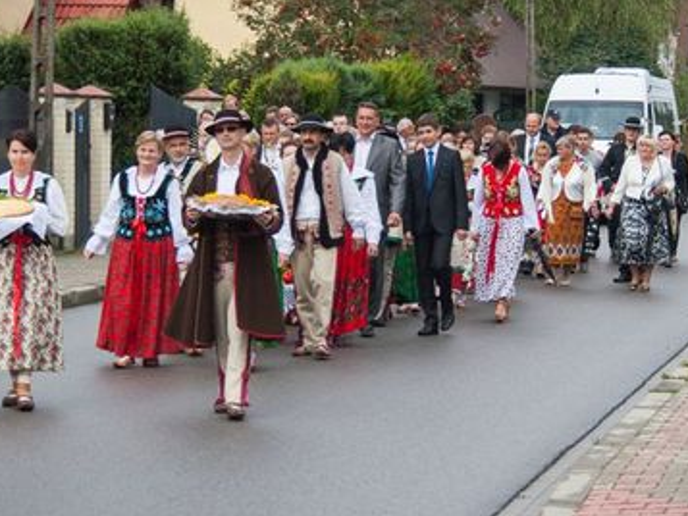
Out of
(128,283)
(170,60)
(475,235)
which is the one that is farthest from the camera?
(170,60)

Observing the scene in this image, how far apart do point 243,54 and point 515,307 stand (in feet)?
86.5

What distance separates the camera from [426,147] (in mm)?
18317

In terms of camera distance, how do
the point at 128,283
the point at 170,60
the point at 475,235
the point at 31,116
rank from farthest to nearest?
the point at 170,60 > the point at 31,116 > the point at 475,235 > the point at 128,283

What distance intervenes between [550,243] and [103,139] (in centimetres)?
740

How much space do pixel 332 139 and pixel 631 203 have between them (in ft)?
23.7

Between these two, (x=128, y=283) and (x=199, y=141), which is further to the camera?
(x=199, y=141)

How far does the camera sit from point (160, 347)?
15248 mm

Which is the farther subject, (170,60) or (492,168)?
(170,60)

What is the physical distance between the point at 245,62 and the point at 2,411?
33.9 meters

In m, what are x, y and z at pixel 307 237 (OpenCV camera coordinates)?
(-0.28, -0.16, 16.02)

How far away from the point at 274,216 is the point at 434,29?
1401 inches

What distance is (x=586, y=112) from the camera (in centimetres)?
3844

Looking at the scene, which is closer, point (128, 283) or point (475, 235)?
point (128, 283)

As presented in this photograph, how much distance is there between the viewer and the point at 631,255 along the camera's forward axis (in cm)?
2252

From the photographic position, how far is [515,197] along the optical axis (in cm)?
2006

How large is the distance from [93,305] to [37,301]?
7997mm

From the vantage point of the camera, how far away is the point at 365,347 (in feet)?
55.3

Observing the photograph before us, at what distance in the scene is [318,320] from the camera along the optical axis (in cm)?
1604

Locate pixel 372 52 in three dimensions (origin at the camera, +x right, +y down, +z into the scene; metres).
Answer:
(0.65, -4.59, 46.30)

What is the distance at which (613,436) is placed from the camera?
1187 cm

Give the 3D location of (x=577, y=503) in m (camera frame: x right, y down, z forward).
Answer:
(1.10, 1.16, 9.75)

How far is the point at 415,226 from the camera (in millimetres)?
18336
